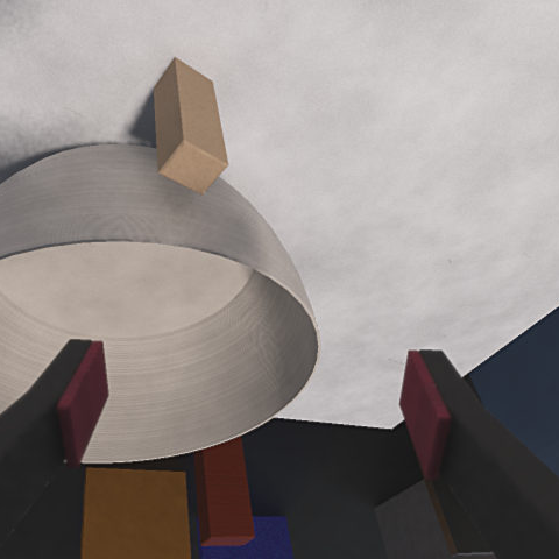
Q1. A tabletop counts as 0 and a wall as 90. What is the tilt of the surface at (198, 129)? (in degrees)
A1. 90°.

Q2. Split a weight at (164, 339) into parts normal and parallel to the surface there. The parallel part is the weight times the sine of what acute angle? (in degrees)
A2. 64°.

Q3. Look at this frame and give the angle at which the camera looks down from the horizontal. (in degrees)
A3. 39°.

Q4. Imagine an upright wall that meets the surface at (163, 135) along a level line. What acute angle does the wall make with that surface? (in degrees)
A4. 0°.

